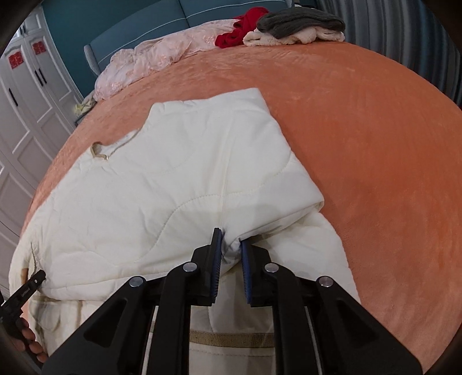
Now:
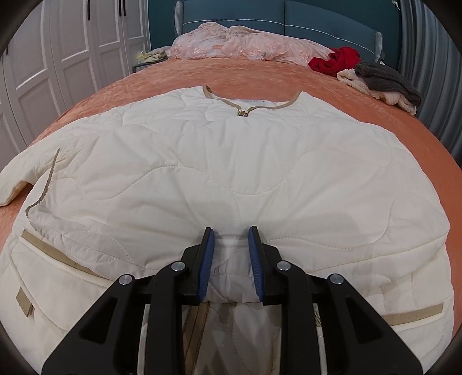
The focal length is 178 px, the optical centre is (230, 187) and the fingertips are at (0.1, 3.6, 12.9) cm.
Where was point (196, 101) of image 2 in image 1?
[84, 166]
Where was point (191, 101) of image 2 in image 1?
[83, 167]
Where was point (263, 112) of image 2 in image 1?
[120, 150]
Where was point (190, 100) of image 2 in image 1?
[82, 166]
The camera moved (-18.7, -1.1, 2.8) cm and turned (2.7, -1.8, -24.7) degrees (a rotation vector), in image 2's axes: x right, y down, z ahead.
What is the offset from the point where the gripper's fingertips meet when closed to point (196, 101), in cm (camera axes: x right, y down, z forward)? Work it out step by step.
Same point in image 1: (84, 166)
Lens distortion: too large to triangulate
Estimated depth ≈ 25.1 cm
Right of the camera ≈ -5.3 cm
Down from the camera ≈ -13.4 cm
From the fingertips = (right, down, depth) − fingertips = (-5.3, -13.4, 25.1) − (0.1, 3.6, 12.9) = (-5.4, -17.0, 12.2) cm
Is that point where the fingertips would close? no
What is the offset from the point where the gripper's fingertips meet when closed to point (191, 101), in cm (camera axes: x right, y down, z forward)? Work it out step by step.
Same point in image 1: (83, 167)
Lens distortion: too large to triangulate
Estimated depth ≈ 25.4 cm
Right of the camera ≈ -6.1 cm
Down from the camera ≈ -13.7 cm
From the fingertips = (right, down, depth) − fingertips = (-6.1, -13.7, 25.4) − (0.1, 3.6, 12.9) = (-6.2, -17.3, 12.5) cm
Is that point where the fingertips would close? no
